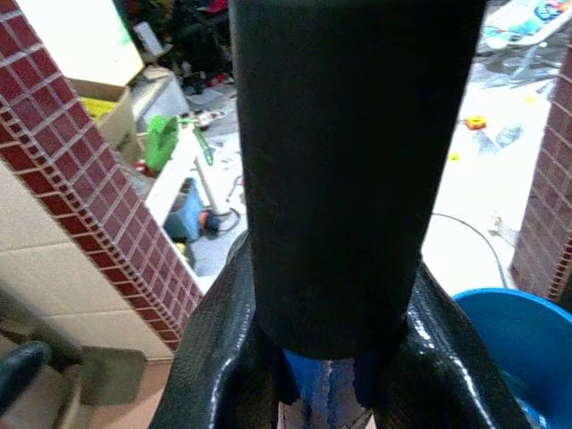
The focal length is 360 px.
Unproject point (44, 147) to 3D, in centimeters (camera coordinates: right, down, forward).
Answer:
(-38.4, -10.2, 57.7)

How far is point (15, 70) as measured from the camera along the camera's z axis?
1.803ft

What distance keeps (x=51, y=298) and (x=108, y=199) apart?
1.095 feet

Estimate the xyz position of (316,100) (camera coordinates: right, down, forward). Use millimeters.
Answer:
(5, -17, 54)

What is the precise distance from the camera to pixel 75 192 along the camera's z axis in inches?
24.61

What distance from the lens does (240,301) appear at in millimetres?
61

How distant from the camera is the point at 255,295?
0.202 feet

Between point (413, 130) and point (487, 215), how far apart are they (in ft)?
3.790

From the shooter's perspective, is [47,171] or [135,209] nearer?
[47,171]

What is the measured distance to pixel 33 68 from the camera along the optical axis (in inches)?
22.89

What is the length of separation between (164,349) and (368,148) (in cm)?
100.3

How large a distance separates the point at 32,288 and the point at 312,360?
0.978 meters

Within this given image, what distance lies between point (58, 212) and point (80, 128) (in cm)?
15.8

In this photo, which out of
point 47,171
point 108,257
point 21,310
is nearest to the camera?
point 47,171

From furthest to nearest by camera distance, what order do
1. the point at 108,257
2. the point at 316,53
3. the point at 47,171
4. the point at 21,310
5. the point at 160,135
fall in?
1. the point at 160,135
2. the point at 21,310
3. the point at 108,257
4. the point at 47,171
5. the point at 316,53

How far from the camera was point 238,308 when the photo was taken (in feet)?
0.194

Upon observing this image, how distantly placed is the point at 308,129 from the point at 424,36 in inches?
0.79

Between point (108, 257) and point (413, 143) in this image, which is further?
point (108, 257)

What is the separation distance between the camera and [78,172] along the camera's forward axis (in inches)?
25.12

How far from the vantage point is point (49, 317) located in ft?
3.004

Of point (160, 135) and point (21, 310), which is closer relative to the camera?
point (21, 310)

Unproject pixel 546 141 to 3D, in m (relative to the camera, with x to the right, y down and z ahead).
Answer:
(0.490, -0.132, 0.683)

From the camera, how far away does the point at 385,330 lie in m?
0.060
